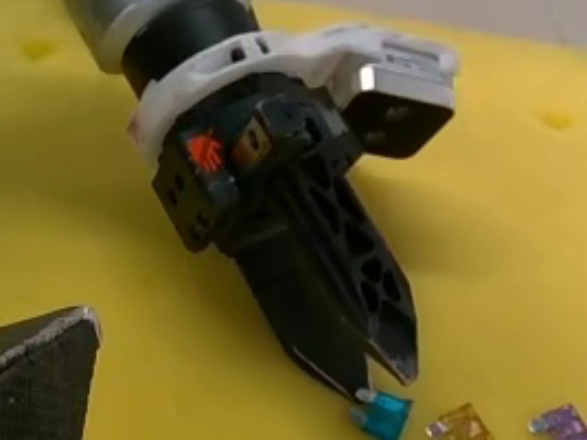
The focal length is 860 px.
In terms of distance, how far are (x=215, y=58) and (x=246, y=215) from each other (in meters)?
0.048

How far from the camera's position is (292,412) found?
0.270 metres

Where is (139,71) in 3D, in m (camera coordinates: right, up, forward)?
(-0.051, 0.048, 0.287)

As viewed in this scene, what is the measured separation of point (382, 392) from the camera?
27.3cm

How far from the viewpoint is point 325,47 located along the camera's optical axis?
0.926ft

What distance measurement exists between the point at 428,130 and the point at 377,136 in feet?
0.061

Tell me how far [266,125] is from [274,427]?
92mm

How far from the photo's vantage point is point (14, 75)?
1.175 ft

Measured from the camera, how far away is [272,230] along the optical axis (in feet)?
0.871

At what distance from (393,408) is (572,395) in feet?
0.251

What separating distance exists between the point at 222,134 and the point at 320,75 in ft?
0.143

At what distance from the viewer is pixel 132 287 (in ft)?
0.962

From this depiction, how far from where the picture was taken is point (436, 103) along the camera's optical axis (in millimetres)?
299

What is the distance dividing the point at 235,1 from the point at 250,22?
0.035ft

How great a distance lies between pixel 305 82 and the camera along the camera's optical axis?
0.914ft

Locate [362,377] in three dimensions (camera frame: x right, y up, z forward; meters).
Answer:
(0.022, -0.051, 0.274)

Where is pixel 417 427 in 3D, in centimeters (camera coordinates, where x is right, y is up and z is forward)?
(4.0, -6.8, 27.6)

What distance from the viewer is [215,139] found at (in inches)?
10.30
